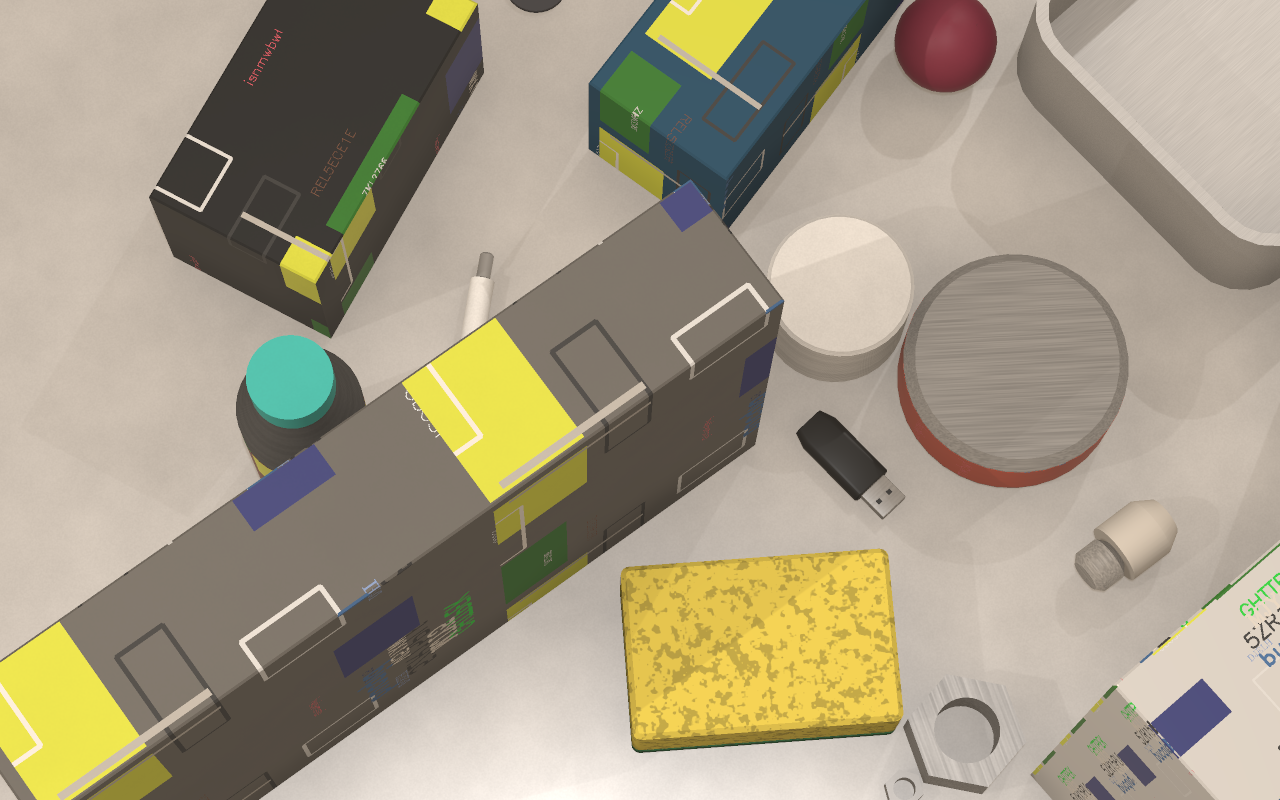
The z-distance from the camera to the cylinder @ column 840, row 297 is 1.2 metres.
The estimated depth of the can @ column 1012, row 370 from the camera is 1.2 metres.
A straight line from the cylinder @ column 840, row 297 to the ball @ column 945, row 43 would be 0.1 metres long.
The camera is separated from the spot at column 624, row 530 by 1.3 metres.
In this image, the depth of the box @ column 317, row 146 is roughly 1.2 metres.
